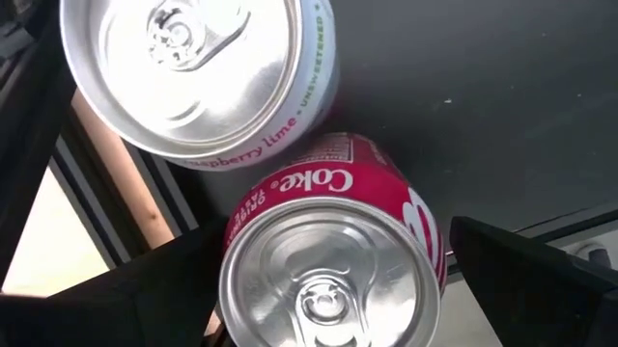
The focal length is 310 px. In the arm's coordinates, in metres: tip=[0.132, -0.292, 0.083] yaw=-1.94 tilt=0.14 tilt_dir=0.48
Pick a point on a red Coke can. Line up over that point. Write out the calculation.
Red Coke can: at (333, 260)
Going straight down, the gripper lands at: (340, 231)
Gap right in the image ≈ -0.001 m
Gap up in the image ≈ 0.006 m, ignoring height (the point only appears below the landing spot because of the viewpoint)
Image right, in the arm's axes = (cos(yaw), sin(yaw)) = (cos(-1.94), sin(-1.94)) = (-0.361, -0.933)
Image up, in the arm's axes = (-sin(yaw), cos(yaw)) = (0.933, -0.361)
Move = gap right × image right + gap up × image up = -0.001 × (-0.361, -0.933) + 0.006 × (0.933, -0.361) = (0.006, -0.001) m
Goal = tip + move = (0.132, -0.292) + (0.006, -0.001) = (0.138, -0.293) m
Distance to move = √(0.006² + (-0.001)²) = 0.006 m
Already lined up (within 0.02 m)? 0.006 < 0.02, so yes
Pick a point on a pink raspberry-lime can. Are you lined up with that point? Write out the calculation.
Pink raspberry-lime can: at (199, 71)
Going straight down, the gripper lands at: (340, 231)
Gap right in the image ≈ -0.031 m
Gap up in the image ≈ 0.051 m
Image right, in the arm's axes = (cos(yaw), sin(yaw)) = (cos(-1.94), sin(-1.94)) = (-0.361, -0.933)
Image up, in the arm's axes = (-sin(yaw), cos(yaw)) = (0.933, -0.361)
Move = gap right × image right + gap up × image up = -0.031 × (-0.361, -0.933) + 0.051 × (0.933, -0.361) = (0.059, 0.011) m
Goal = tip + move = (0.132, -0.292) + (0.059, 0.011) = (0.191, -0.281) m
Distance to move = √(0.059² + 0.011²) = 0.060 m
Lined up (within 0.02 m)? 0.060 ≥ 0.02, so no
